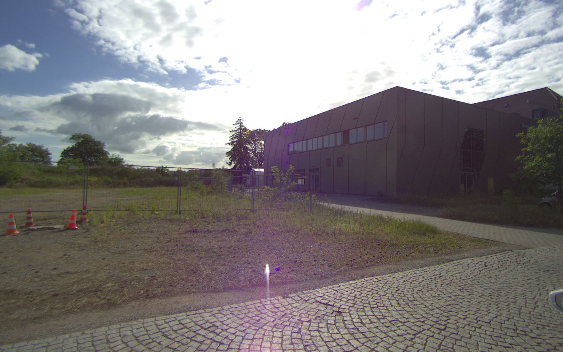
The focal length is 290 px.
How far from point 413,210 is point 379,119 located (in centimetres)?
1589

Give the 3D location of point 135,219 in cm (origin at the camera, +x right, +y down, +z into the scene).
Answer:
(-479, 130, 933)

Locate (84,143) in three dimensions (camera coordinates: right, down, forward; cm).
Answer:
(-5177, -863, 7517)

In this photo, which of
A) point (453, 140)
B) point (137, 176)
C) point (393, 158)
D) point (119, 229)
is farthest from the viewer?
point (137, 176)

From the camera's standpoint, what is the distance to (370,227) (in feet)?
30.2

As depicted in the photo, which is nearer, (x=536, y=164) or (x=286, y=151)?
(x=536, y=164)

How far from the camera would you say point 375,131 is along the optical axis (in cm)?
3129

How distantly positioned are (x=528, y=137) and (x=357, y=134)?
20.5m

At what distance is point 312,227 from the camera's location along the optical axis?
927 centimetres

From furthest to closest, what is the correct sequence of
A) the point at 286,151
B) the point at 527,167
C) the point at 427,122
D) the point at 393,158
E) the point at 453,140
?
the point at 286,151, the point at 453,140, the point at 427,122, the point at 393,158, the point at 527,167

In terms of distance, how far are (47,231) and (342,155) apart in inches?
1149

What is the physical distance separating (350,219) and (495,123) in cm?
3466

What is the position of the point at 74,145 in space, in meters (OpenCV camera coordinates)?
(-53.38, -8.12, 73.70)

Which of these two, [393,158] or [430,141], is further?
[430,141]

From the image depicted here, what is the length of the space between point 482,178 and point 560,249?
31.8 m

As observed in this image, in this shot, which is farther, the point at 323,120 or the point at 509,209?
the point at 323,120

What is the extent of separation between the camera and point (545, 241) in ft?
25.4

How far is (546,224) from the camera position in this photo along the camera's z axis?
1109 centimetres

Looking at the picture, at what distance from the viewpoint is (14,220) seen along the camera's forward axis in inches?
340

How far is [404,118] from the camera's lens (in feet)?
89.7

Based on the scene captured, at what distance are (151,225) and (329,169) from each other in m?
28.6

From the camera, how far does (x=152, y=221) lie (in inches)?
361

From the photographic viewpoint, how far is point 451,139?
1211 inches
